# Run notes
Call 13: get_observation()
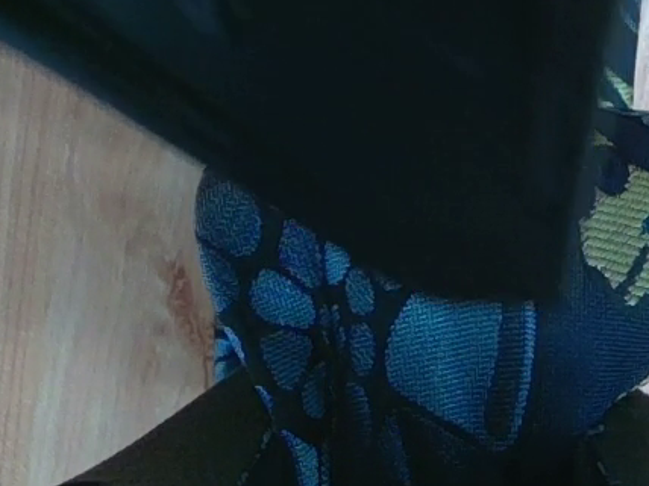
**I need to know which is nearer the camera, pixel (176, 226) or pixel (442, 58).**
Pixel (442, 58) is closest.

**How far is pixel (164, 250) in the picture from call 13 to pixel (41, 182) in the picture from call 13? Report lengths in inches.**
That's roughly 0.9 inches.

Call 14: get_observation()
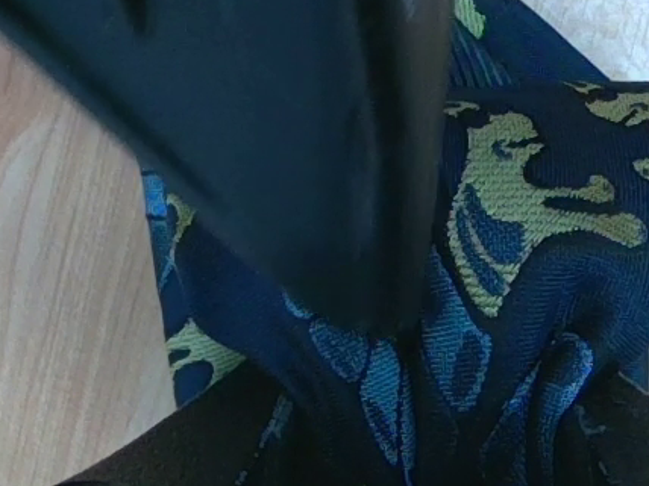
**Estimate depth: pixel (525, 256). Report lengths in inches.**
3.8 inches, roughly.

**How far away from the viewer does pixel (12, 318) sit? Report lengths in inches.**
Looks like 6.8 inches.

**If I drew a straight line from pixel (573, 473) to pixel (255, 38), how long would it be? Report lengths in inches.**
It comes to 1.8 inches.

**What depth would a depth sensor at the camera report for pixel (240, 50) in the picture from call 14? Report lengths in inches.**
3.0 inches, roughly.

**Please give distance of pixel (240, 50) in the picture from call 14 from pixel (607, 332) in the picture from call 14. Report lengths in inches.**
About 2.0 inches.

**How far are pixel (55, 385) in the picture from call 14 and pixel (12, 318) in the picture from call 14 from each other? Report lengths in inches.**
Best guess: 0.5 inches.

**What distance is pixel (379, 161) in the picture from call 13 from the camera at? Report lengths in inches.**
I'd say 2.8 inches.

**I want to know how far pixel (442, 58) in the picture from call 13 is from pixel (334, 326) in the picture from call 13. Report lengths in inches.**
It comes to 1.5 inches.

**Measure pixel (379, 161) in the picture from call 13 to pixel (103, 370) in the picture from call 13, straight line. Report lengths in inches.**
About 4.2 inches, straight-line.

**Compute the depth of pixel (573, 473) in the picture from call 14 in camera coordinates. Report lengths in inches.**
About 3.3 inches.

